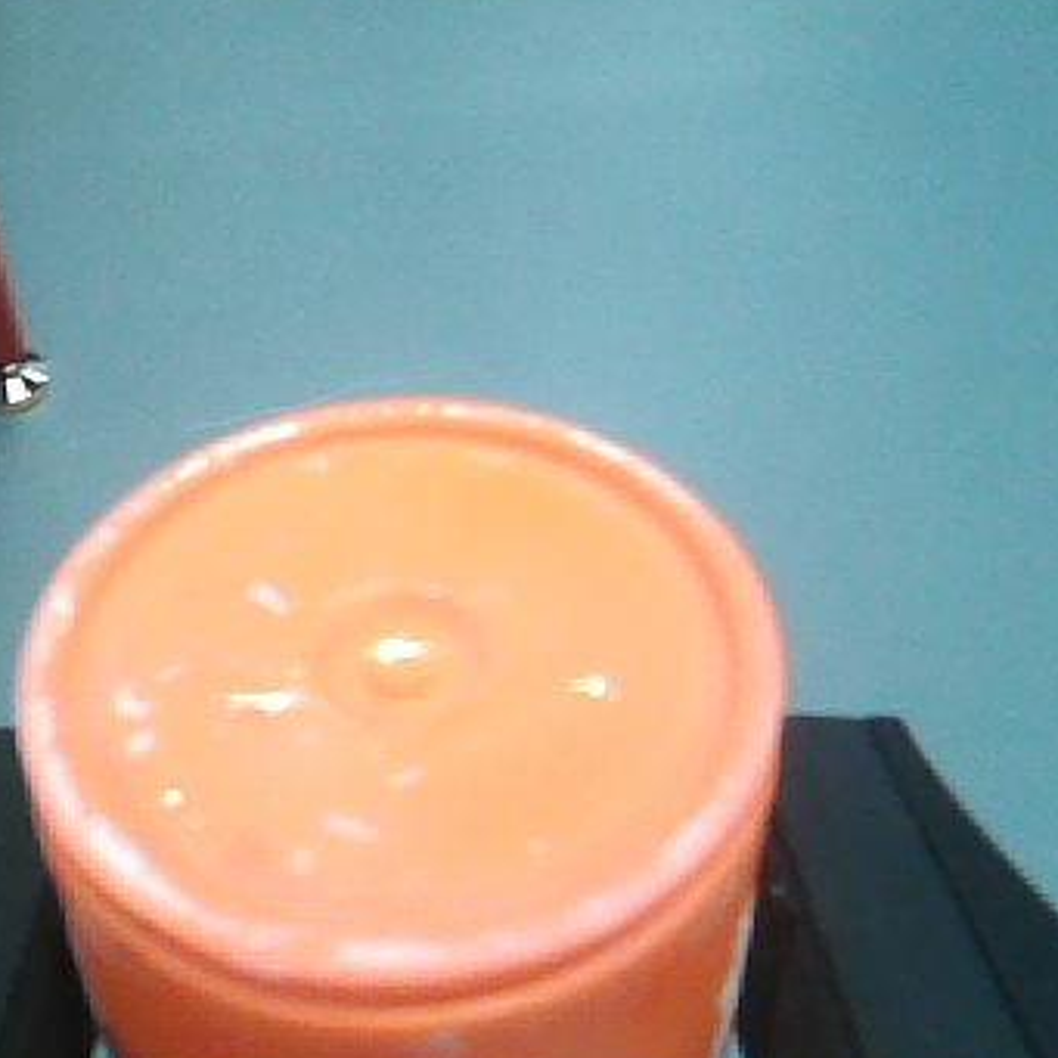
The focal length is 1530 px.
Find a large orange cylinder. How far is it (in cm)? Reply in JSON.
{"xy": [404, 730], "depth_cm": 10.9}
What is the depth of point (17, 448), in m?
1.490
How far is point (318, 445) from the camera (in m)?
0.126
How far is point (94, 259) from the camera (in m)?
1.656
